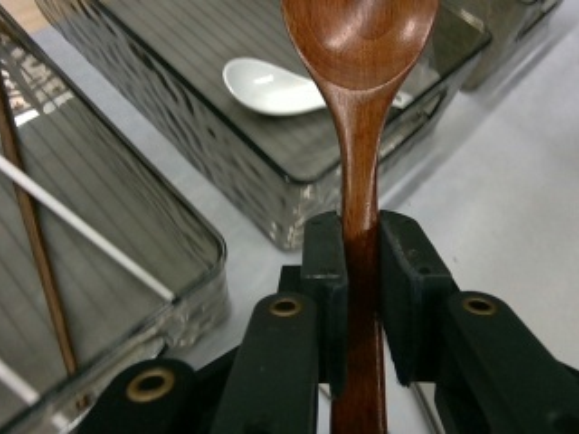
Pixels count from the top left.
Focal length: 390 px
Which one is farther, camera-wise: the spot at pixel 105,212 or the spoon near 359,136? spot at pixel 105,212
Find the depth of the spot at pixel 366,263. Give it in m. 0.093
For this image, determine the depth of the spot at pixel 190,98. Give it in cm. 17.8
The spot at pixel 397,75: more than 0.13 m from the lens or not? Nope
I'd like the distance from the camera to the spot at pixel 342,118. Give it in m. 0.094
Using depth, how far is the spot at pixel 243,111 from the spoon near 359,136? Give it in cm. 18.3
